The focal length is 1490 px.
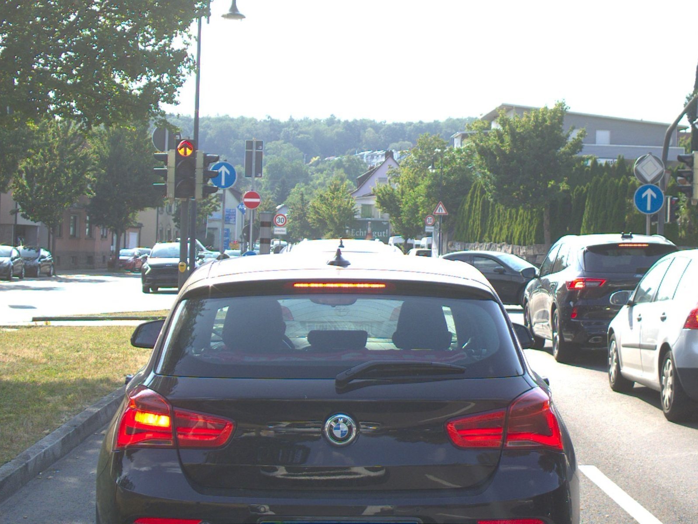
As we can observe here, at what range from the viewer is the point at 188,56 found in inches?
663

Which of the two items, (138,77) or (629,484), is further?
(138,77)

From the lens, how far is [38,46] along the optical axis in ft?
50.6

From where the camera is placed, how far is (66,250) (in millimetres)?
77744

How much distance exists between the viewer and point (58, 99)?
15.9m

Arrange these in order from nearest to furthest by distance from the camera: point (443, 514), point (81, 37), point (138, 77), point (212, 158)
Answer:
point (443, 514)
point (81, 37)
point (138, 77)
point (212, 158)

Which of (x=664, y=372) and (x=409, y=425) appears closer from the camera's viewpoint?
(x=409, y=425)

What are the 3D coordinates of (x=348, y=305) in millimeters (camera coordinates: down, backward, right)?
(151, -5211, -3)

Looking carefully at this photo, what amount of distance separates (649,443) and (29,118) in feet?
25.0

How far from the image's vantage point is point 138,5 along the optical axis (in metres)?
16.3

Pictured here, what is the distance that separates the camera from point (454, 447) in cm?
482

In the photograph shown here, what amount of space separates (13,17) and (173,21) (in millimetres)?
3394

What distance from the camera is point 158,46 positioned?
16.8 metres

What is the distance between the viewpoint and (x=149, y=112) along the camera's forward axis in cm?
1691

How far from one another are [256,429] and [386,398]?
0.44m

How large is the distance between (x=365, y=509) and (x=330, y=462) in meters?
0.19

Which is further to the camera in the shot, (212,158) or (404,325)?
(212,158)

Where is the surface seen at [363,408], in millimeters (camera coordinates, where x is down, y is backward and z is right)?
(474, -4859, 47)

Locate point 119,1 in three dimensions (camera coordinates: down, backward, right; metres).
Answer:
(-2.93, -16.96, -2.61)

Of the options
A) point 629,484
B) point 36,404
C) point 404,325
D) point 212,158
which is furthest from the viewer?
point 212,158

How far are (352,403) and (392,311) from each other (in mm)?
454

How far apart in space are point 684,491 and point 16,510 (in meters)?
4.05

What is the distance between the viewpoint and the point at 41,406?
1234 centimetres
